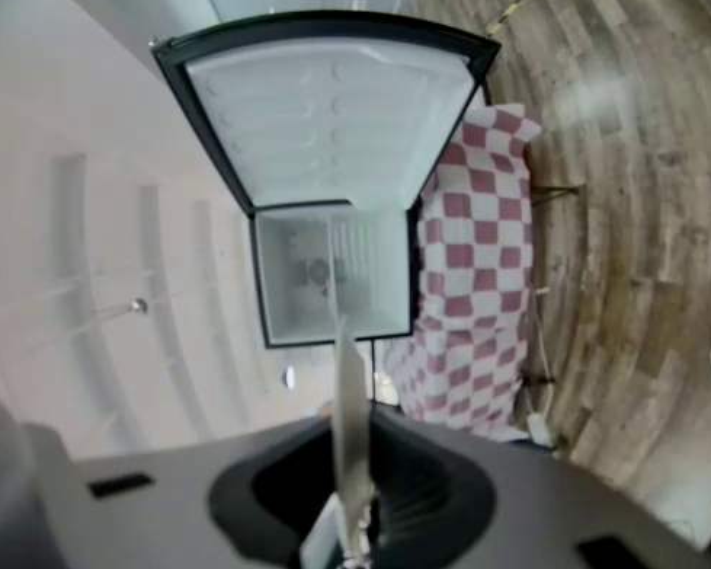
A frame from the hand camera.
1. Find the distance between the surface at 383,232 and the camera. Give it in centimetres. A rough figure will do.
80
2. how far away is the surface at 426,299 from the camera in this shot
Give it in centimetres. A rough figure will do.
60
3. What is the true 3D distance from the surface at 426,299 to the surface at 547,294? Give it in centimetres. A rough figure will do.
76
